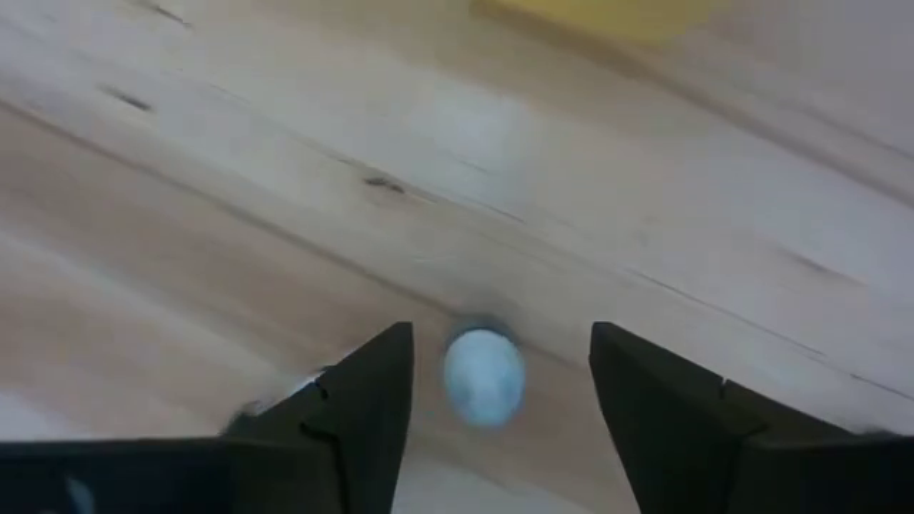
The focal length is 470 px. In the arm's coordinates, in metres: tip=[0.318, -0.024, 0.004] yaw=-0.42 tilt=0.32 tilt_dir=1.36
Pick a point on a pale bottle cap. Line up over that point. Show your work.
Pale bottle cap: at (481, 374)
Where the gripper would land: (502, 333)
Gap right in the image ≈ -0.005 m
Gap up in the image ≈ -0.008 m
Image right, in the arm's axes = (cos(yaw), sin(yaw)) = (cos(-0.42), sin(-0.42)) = (0.913, -0.408)
Image up, in the arm's axes = (-sin(yaw), cos(yaw)) = (0.408, 0.913)
Move = gap right × image right + gap up × image up = -0.005 × (0.913, -0.408) + (-0.008) × (0.408, 0.913) = (-0.008, -0.005) m
Target = tip + move = (0.318, -0.024) + (-0.008, -0.005) = (0.310, -0.029) m
Distance to move = √((-0.008)² + (-0.005)²) = 0.009 m
Already lined up (within 0.02 m)? 0.009 < 0.02, so yes
